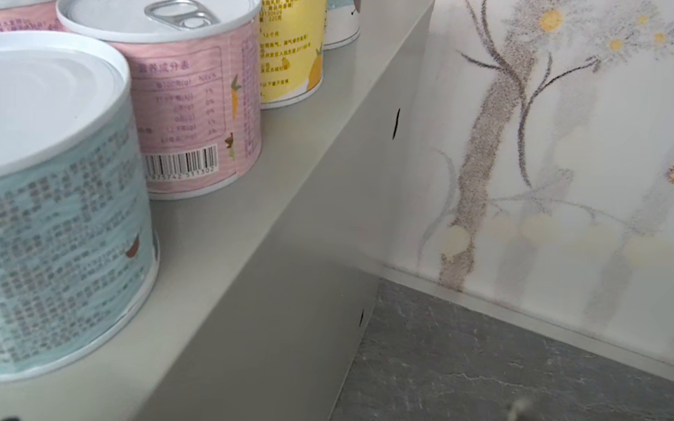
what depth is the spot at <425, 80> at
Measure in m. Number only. 0.538
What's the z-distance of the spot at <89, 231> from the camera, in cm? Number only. 11.2
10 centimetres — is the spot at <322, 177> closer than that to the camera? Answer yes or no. no
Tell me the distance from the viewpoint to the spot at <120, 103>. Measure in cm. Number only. 11.0
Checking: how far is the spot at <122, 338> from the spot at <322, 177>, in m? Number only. 0.113
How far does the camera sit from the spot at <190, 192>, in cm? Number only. 17.6
